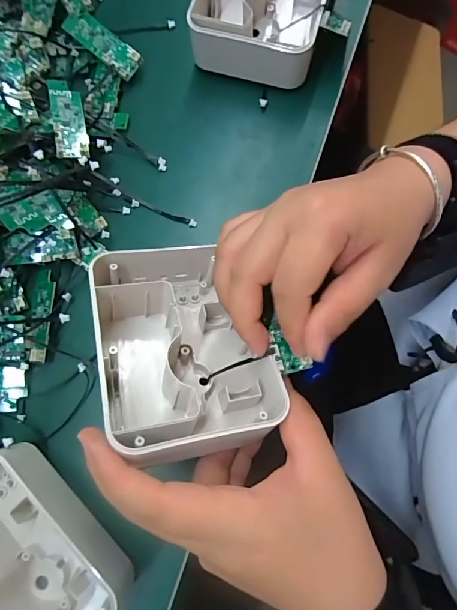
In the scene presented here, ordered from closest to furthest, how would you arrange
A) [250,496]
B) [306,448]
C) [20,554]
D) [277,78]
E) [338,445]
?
[250,496]
[306,448]
[20,554]
[277,78]
[338,445]

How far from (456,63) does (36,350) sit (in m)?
1.317

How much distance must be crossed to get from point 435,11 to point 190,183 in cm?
105.5

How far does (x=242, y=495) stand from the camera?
0.632 feet

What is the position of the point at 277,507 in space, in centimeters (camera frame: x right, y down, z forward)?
(2.4, 9.9, 19.7)

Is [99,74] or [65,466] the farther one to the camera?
[99,74]

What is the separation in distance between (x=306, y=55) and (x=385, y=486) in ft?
1.179

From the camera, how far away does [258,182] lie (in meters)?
0.322

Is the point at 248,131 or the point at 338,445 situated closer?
the point at 248,131

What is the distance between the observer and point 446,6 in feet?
3.211

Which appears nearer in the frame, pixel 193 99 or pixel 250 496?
pixel 250 496

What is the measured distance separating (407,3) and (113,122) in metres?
0.984

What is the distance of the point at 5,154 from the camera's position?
0.954 feet

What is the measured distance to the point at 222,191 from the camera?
32.5 centimetres

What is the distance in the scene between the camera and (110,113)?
330 mm

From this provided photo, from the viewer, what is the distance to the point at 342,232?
8.06 inches

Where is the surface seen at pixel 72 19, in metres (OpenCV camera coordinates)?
(-0.129, -0.236, 0.332)

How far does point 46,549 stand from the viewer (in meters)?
0.270

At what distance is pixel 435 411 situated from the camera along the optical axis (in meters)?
0.253

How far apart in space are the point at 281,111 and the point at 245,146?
41 mm

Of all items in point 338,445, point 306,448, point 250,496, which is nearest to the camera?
point 250,496

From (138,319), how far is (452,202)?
0.216 meters

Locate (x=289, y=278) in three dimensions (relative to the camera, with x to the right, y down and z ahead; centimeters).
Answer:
(3.2, -1.4, 20.9)
